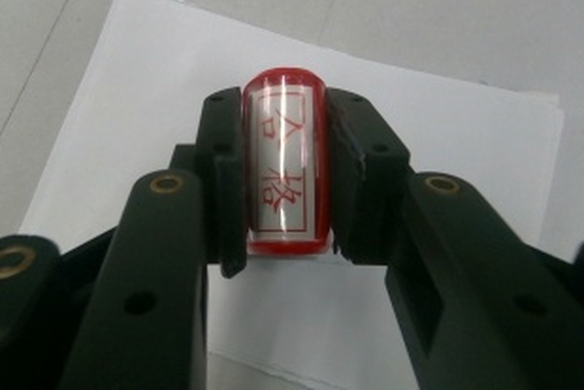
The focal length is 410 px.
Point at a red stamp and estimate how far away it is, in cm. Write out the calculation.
Position in the image: (285, 166)
Opposite edges: (284, 68), (289, 254)
Span in pixels = √((289 − 284)² + (254 − 68)²) = 186 px
True span ≈ 4.8 cm
Depth = focal length × true span / span in pixels = 410 × 4.8 / 186 = 10.6 cm
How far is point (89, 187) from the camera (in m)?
0.132
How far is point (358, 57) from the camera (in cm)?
14.5
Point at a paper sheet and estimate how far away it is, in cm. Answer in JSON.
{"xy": [458, 140], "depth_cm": 13.5}
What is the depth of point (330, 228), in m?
0.104
